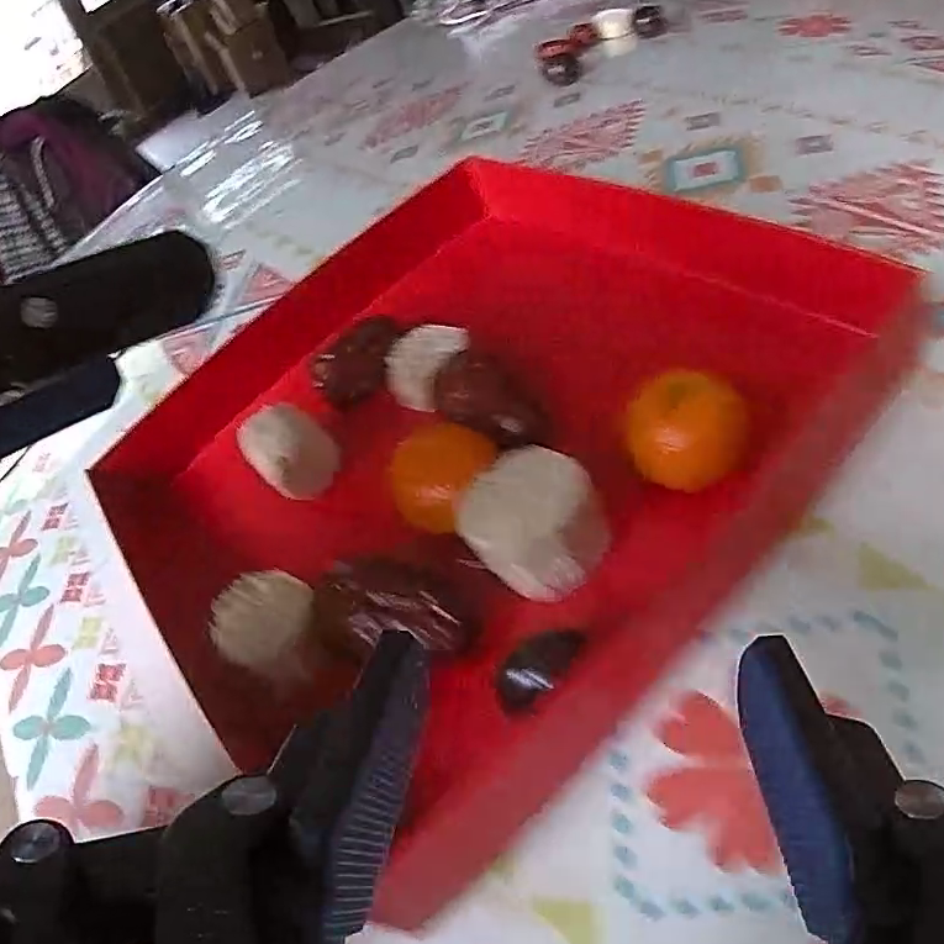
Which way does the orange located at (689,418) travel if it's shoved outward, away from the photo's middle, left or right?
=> Right.
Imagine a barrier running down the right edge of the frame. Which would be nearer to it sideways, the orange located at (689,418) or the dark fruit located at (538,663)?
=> The orange.
